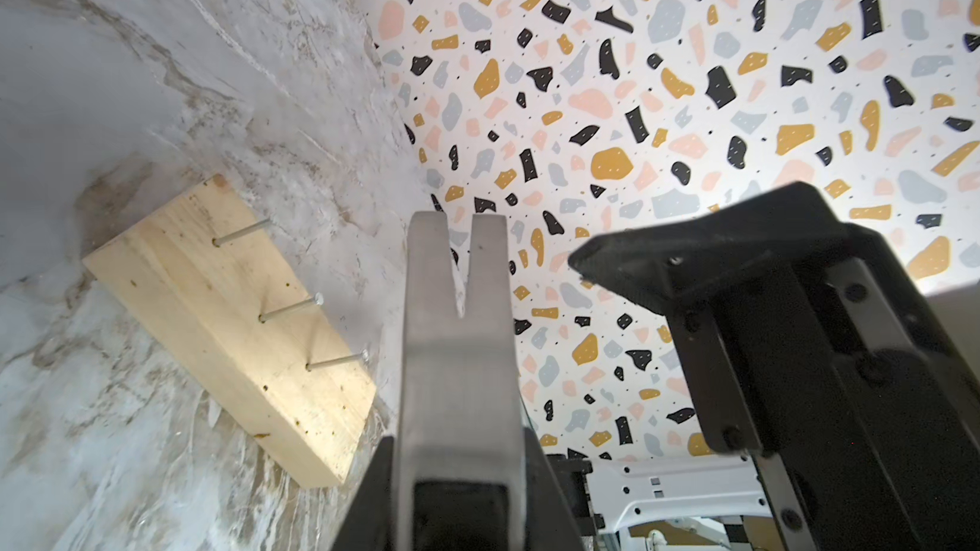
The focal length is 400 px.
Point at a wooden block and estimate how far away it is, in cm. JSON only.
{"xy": [196, 290], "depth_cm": 22.0}
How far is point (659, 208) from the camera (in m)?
0.67
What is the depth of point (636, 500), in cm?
40.9
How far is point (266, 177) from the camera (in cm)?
34.7
